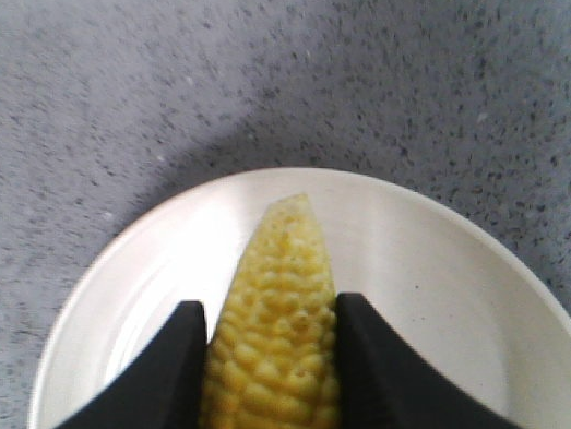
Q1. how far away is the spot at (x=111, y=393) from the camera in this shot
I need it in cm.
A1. ~8.0 cm.

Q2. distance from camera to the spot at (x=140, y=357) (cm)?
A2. ~9.1 cm.

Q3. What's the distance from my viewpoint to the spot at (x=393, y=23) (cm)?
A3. ~20.3 cm.

